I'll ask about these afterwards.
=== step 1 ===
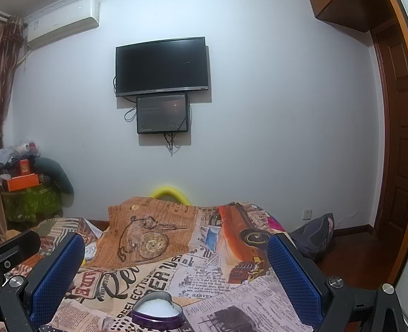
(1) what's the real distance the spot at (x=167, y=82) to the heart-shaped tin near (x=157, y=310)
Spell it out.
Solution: one hundred fifty-two centimetres
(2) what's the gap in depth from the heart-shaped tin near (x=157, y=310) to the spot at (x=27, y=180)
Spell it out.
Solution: ninety-two centimetres
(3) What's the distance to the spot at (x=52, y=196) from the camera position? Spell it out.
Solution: one hundred fifty-nine centimetres
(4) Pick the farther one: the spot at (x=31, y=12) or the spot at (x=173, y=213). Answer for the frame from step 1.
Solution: the spot at (x=31, y=12)
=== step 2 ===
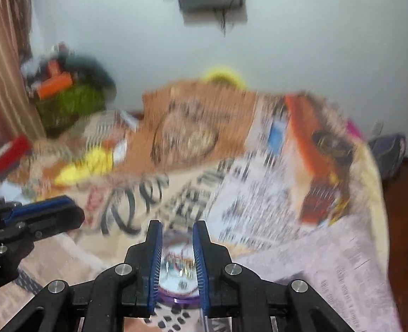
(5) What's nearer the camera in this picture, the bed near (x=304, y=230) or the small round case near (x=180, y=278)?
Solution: the small round case
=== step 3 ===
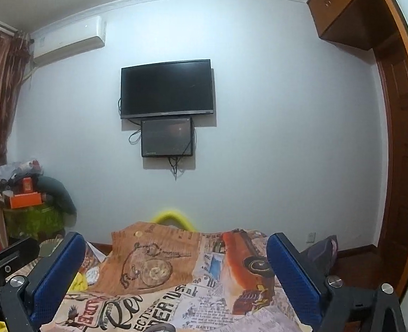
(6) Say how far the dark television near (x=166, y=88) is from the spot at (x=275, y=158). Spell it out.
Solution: one hundred one centimetres
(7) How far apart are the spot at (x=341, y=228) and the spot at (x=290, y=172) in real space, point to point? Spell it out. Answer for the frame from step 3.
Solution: eighty centimetres
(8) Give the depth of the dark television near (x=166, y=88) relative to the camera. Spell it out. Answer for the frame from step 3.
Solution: one hundred sixty centimetres
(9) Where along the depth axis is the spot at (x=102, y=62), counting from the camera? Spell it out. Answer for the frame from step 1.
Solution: one hundred sixty centimetres
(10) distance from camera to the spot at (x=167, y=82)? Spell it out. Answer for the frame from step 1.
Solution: one hundred fifty-five centimetres
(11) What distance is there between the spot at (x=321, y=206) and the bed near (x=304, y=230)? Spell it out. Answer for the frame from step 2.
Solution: six centimetres
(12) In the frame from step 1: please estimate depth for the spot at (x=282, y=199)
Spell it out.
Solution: one hundred seventy-six centimetres
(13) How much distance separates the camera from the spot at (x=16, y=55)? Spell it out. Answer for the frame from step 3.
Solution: one hundred forty-five centimetres
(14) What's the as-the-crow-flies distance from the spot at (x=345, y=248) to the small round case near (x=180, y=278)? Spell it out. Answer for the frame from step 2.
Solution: twenty-five centimetres
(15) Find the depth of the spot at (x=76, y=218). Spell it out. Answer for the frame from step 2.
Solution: thirteen centimetres
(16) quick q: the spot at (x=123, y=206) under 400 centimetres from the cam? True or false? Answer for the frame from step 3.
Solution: true
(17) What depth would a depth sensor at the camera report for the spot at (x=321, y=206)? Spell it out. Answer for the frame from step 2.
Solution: thirty-four centimetres
